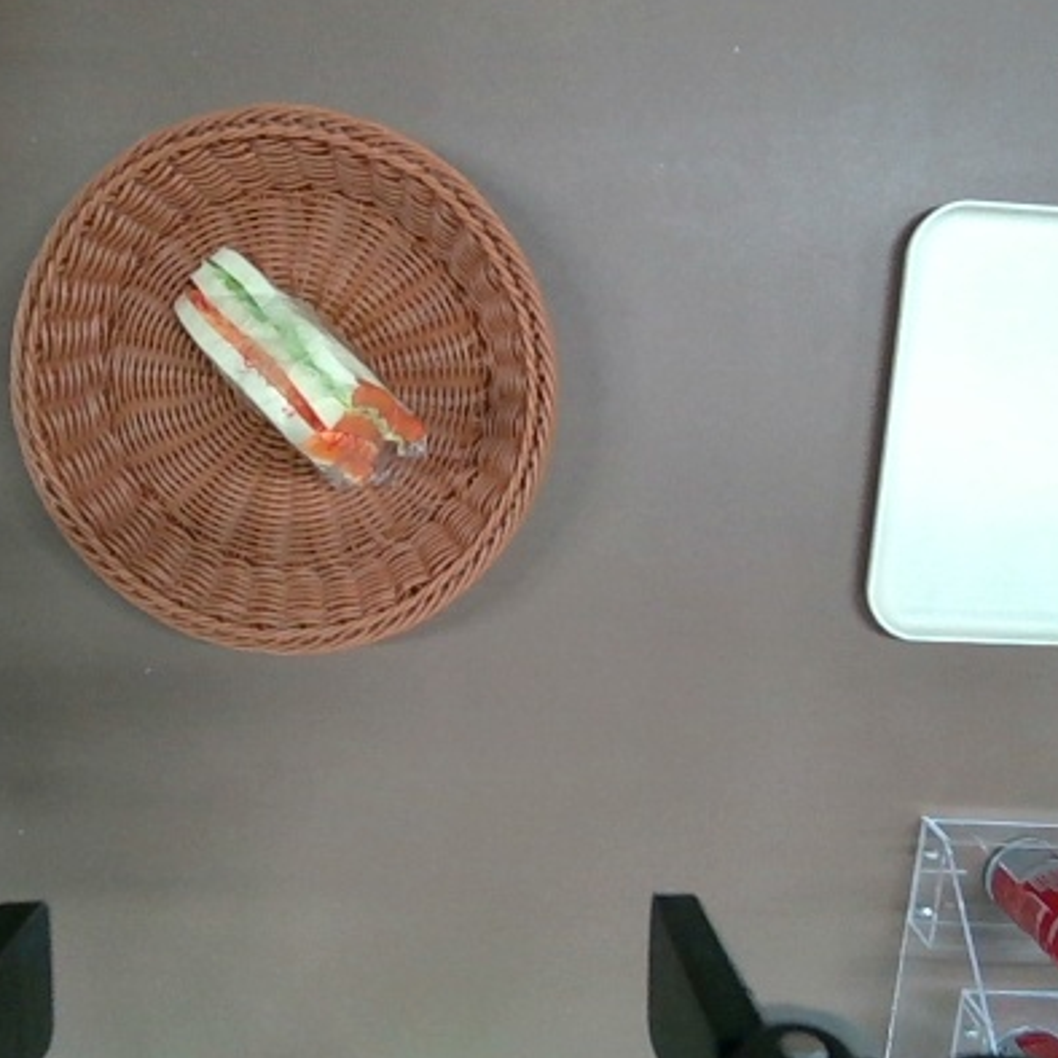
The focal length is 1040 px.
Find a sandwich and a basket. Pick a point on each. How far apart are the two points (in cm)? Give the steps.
Sandwich: pixel (299, 369), depth ~ 50.1 cm
Basket: pixel (119, 514), depth ~ 58.7 cm
Gap in the image plane ~ 13.8 cm
Depth gap = 58.7 - 50.1 = 8.6 cm
Distance = sqrt(gap in the image plane**2 + depth gap**2) = sqrt(13.8**2 + 8.6**2) = 16.3 cm
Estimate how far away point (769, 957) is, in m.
0.69
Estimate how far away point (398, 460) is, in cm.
60.4
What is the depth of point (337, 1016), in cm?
68.6
